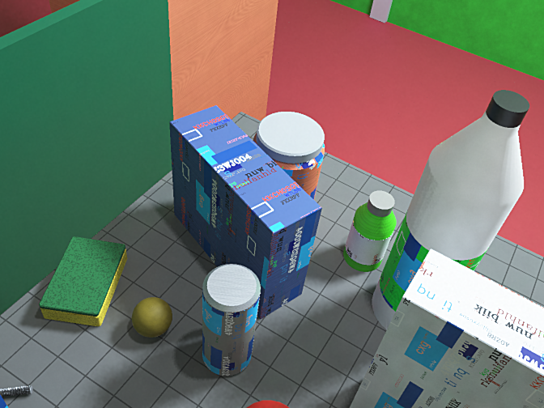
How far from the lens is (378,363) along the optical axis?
0.467m

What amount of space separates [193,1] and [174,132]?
837 mm

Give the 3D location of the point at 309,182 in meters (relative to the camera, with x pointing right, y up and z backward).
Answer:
(0.044, 0.025, -0.644)

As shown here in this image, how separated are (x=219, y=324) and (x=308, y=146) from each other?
22.4 centimetres

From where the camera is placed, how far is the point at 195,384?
1.888 feet

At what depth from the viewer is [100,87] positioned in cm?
81.1

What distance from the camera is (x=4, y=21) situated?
2.549 metres

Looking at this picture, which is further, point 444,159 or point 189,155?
point 189,155

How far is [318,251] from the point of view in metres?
0.711

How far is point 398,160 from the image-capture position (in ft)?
7.082

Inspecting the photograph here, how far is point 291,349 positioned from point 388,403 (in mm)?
145

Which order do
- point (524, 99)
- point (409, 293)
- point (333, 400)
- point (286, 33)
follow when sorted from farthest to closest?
point (286, 33) > point (333, 400) > point (524, 99) > point (409, 293)

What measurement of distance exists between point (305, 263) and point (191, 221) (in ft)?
0.538

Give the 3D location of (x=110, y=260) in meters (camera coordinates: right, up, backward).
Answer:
(-0.185, -0.065, -0.639)

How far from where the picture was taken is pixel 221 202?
1.936 feet

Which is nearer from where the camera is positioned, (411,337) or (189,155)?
(411,337)

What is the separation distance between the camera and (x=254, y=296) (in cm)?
49.8

